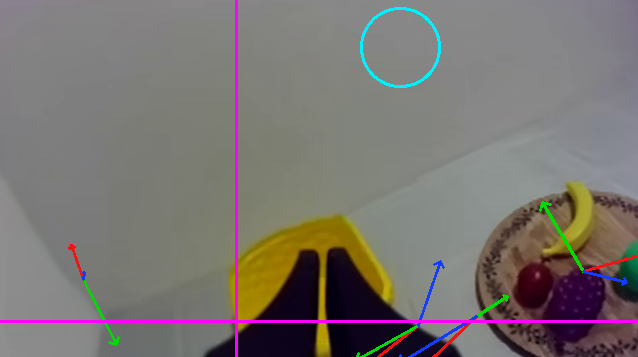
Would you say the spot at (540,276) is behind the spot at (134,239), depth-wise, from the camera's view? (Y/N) N
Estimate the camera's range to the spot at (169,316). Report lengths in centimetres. 66
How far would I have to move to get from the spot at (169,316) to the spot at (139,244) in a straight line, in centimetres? 14
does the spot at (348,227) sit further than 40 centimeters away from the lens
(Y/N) Y
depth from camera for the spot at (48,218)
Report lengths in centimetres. 59
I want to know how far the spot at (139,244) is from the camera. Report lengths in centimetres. 67
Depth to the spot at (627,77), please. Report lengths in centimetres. 83
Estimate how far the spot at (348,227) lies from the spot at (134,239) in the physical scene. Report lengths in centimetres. 40
